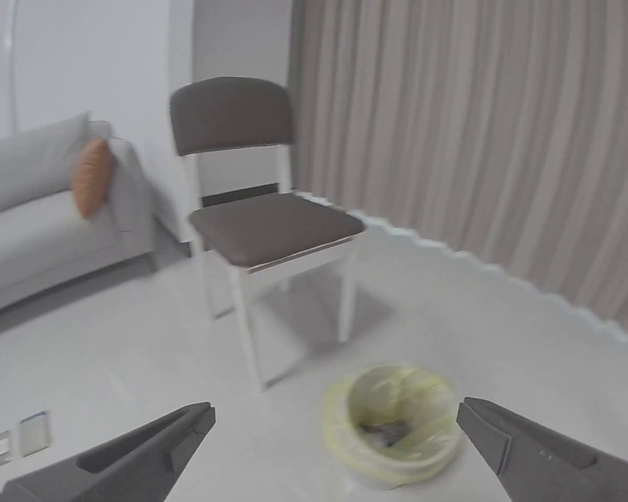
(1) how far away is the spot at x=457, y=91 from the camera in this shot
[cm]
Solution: Maybe 127.5cm.
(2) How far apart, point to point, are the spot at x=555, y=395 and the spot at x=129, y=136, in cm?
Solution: They're about 246.5cm apart.
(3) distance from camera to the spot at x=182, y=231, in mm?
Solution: The depth is 1349mm.
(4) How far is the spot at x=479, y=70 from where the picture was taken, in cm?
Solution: Around 118.0cm.
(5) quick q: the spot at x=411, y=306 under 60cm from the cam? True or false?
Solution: false
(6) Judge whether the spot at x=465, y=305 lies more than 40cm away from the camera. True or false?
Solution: true
